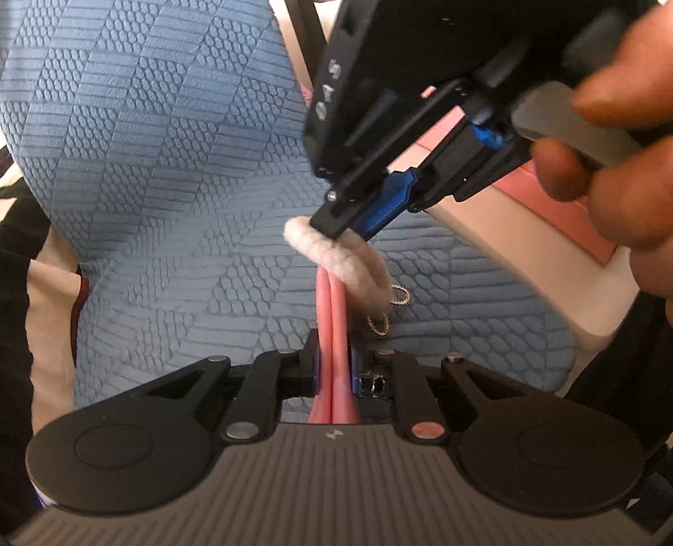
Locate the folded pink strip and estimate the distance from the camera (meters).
(332, 332), 0.128 m
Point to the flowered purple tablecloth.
I can't spot any flowered purple tablecloth.
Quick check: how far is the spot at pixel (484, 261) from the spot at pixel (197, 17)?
That's roughly 0.359 m.
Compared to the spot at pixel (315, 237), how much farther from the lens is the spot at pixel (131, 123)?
by 0.125 m
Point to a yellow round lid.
This image doesn't seem to have a yellow round lid in it.
